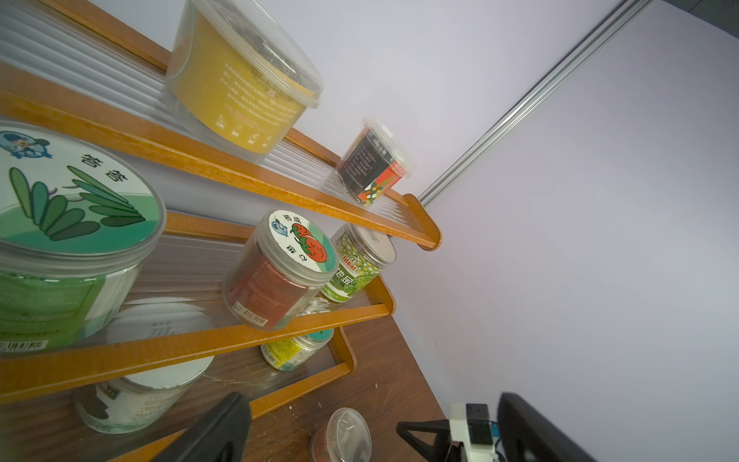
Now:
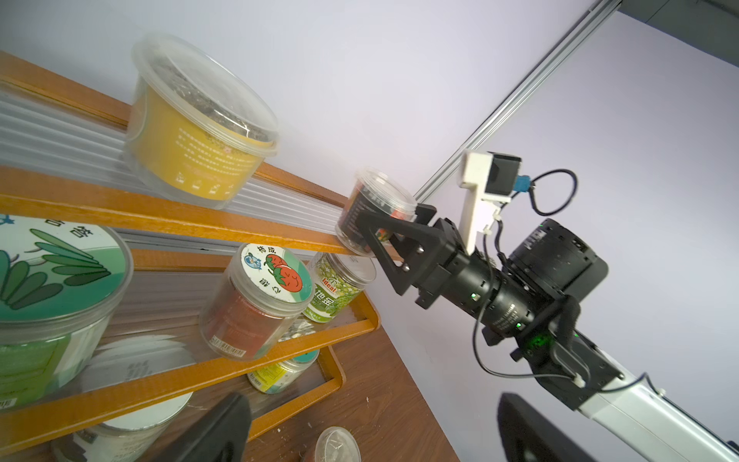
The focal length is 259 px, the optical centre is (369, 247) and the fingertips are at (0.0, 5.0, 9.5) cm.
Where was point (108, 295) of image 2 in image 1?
[143, 241]
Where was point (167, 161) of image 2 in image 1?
[209, 102]
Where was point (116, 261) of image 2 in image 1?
[150, 209]
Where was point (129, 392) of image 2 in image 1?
[155, 348]
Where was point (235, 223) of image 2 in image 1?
[271, 179]
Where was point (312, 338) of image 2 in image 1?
[329, 316]
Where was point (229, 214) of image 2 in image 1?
[265, 169]
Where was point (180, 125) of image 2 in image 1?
[227, 60]
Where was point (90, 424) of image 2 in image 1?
[117, 375]
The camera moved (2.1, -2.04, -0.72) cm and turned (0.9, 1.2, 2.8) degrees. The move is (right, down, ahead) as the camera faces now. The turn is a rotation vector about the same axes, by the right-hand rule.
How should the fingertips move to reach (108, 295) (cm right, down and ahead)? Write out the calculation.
Match in image 1: (143, 241)
Lens distortion: small, but non-square pixels can throw off triangulation
Estimated depth ≈ 14.7 cm
Right of the camera ≈ -14.8 cm
Down from the camera ≈ 2.5 cm
From the fingertips = (right, down, depth) - fingertips = (-14.8, 2.5, 14.7) - (0.0, 5.0, 9.5) = (-14.8, -2.5, 5.2) cm
Between the fingers? no
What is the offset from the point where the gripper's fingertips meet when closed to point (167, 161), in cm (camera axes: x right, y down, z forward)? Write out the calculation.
Match in image 1: (209, 102)
Lens distortion: small
With the camera's turn undone = (209, 102) rotated by (-0.9, -1.2, -2.8) degrees = (196, 114)
Disparity in y = 114 - 161 = -47 px
Pixels from centre = 114 - 247 = -133 px
Depth = (focal length × move down - pixels from centre × move ahead) / disparity = (259 × (-2.04) - (-133) × (-0.72)) / (-47) = (-528.36 - 95.76) / (-47) = -624.12 / (-47) = 13.3 cm
Right of the camera ≈ -10.4 cm
Down from the camera ≈ -4.1 cm
From the fingertips = (right, down, depth) - fingertips = (-10.4, -4.1, 13.3) - (0.0, 5.0, 9.5) = (-10.4, -9.1, 3.8) cm
Between the fingers? no
